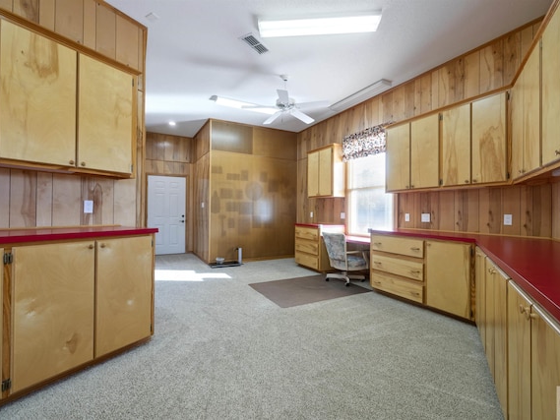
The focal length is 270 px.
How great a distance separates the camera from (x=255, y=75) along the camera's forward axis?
12.4ft

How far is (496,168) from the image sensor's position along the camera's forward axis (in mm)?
2623

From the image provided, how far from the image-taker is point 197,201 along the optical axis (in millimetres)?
6698

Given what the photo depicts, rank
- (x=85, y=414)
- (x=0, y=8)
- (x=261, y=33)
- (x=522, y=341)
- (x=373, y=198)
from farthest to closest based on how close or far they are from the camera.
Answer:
1. (x=373, y=198)
2. (x=261, y=33)
3. (x=0, y=8)
4. (x=85, y=414)
5. (x=522, y=341)

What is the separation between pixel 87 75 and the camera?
203 cm

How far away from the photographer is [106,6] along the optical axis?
2.37 metres

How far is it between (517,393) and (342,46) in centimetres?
334

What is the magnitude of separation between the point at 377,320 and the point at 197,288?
2.39 metres

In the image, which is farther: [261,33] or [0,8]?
[261,33]

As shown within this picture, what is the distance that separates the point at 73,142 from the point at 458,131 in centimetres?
365

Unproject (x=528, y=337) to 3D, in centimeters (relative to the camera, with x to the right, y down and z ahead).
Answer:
(95, 49, 101)

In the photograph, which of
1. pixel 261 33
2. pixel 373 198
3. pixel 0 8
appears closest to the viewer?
pixel 0 8

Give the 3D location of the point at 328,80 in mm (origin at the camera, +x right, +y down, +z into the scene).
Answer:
(708, -1915, 3912)

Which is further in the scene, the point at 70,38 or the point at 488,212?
the point at 488,212

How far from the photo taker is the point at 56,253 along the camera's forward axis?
1.64 metres

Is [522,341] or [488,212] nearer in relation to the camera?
[522,341]

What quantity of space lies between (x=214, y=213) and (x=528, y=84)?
495cm

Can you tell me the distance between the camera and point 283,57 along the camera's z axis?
10.9 ft

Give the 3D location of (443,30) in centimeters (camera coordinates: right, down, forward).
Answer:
(170, -188, 277)

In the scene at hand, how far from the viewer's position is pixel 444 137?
10.1ft

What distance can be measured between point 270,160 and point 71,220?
14.7 ft

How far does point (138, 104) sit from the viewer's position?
2.55m

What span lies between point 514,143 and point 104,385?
3.72 metres
